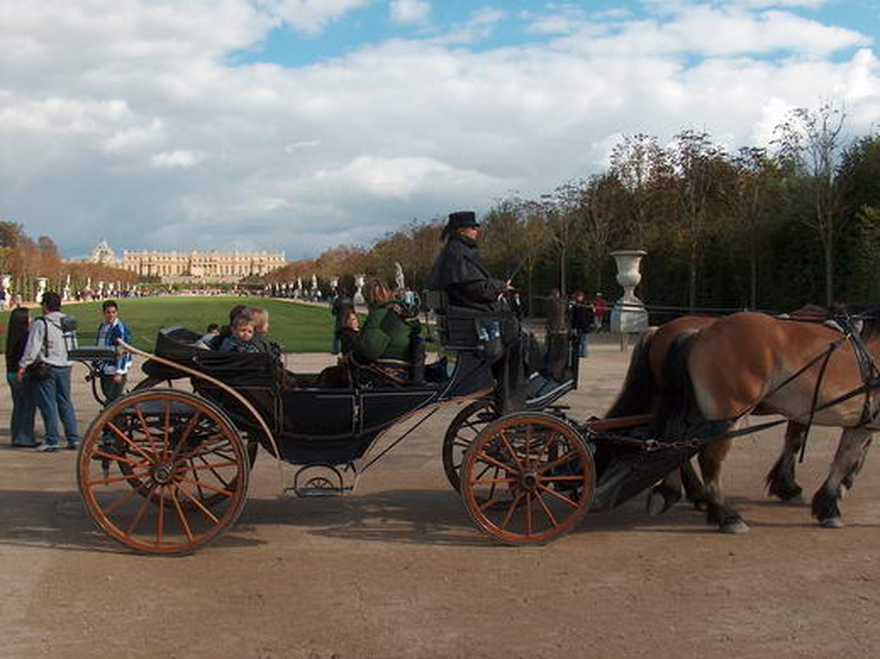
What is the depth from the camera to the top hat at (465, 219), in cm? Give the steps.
Edges: (446, 224), (480, 222)
Physical span across the line of sight ≈ 24.8 cm
Span in the image = √((480 - 446)² + (224 - 222)²) = 34 px
Focal length ≈ 1090 px
Depth = focal length × physical span / span in the image = 1090 × 24.8 / 34 = 795.1 cm
